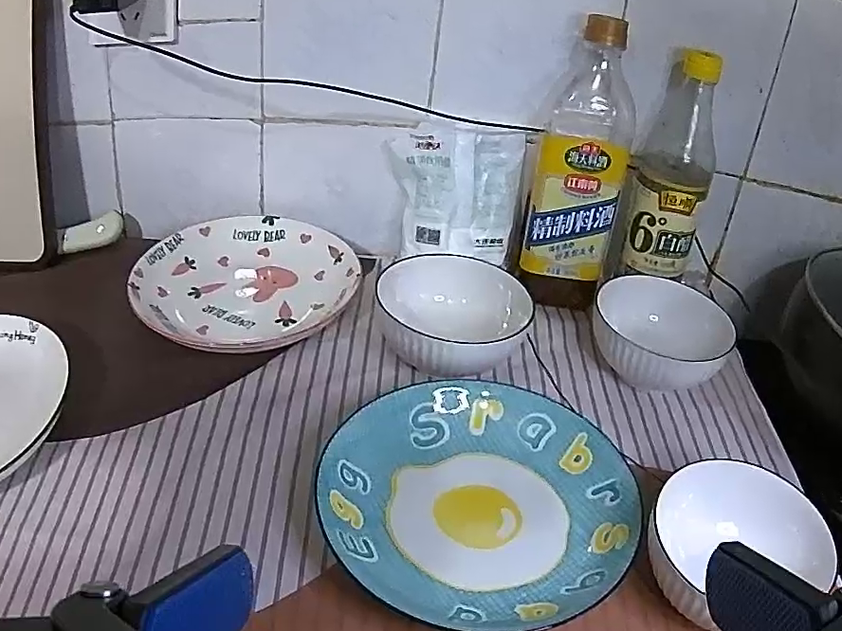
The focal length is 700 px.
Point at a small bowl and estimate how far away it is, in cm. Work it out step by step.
Pixel: (454, 314)
Endpoints: (381, 315), (533, 315)
Span in the image = 533 − 381 = 152 px
Real span ≈ 11.7 cm
Depth = focal length × real span ÷ span in the image = 700 × 11.7 ÷ 152 = 53.9 cm
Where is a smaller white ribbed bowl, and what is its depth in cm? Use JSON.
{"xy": [718, 502], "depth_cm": 43.0}
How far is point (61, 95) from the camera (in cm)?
54.4
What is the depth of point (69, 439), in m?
0.438
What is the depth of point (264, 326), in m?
0.556
